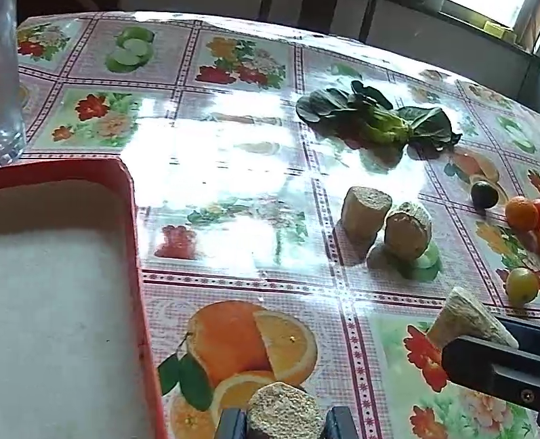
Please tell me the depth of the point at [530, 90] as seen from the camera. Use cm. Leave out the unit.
159.6

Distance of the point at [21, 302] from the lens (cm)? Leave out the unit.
18.9

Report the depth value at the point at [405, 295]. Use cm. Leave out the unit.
25.1

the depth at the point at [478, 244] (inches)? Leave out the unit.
12.5

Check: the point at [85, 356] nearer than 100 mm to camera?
Nope

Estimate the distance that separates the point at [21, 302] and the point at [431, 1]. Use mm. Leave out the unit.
1807

